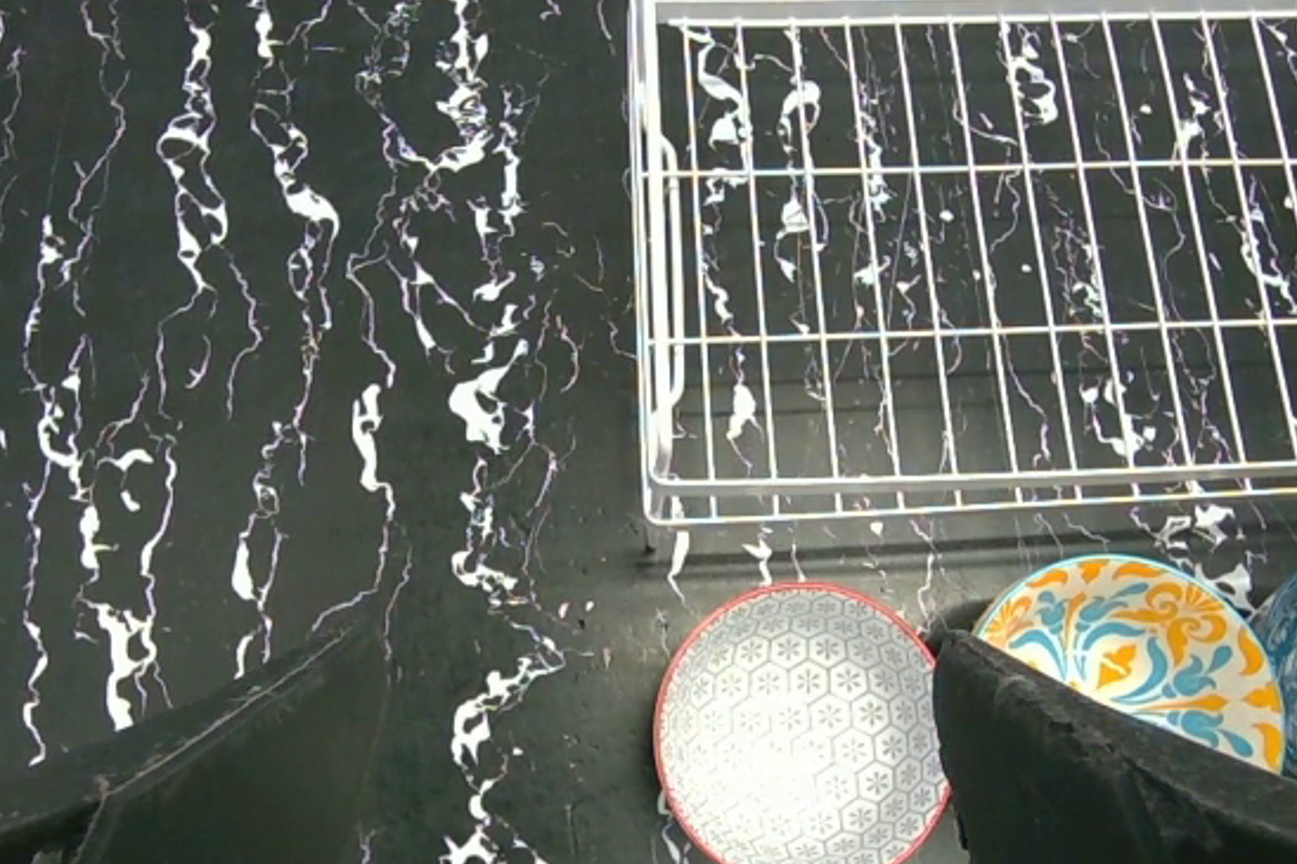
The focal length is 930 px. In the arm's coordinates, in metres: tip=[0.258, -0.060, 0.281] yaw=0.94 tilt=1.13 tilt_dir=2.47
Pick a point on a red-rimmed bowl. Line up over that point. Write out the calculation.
Red-rimmed bowl: at (791, 727)
Spot straight below the gripper: (623, 721)
Offset right in the image ≈ 0.070 m
Offset up in the image ≈ -0.004 m
Image right, in the arm's axes = (cos(yaw), sin(yaw)) = (cos(0.94), sin(0.94)) = (0.590, 0.808)
Image up, in the arm's axes = (-sin(yaw), cos(yaw)) = (-0.808, 0.590)
Move = offset right × image right + offset up × image up = 0.070 × (0.590, 0.808) + (-0.004) × (-0.808, 0.590) = (0.045, 0.054) m
Target = tip + move = (0.258, -0.060) + (0.045, 0.054) = (0.303, -0.006) m
Length of the move = √(0.045² + 0.054²) = 0.070 m
Lined up already (within 0.02 m)? 0.070 ≥ 0.02, so no
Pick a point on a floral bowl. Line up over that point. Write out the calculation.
Floral bowl: at (1123, 628)
Spot straight below the gripper: (623, 721)
Offset right in the image ≈ 0.210 m
Offset up in the image ≈ 0.037 m
Image right, in the arm's axes = (cos(yaw), sin(yaw)) = (cos(0.94), sin(0.94)) = (0.590, 0.808)
Image up, in the arm's axes = (-sin(yaw), cos(yaw)) = (-0.808, 0.590)
Move = offset right × image right + offset up × image up = 0.210 × (0.590, 0.808) + 0.037 × (-0.808, 0.590) = (0.094, 0.192) m
Target = tip + move = (0.258, -0.060) + (0.094, 0.192) = (0.352, 0.132) m
Length of the move = √(0.094² + 0.192²) = 0.214 m
Lined up already (within 0.02 m)? 0.214 ≥ 0.02, so no
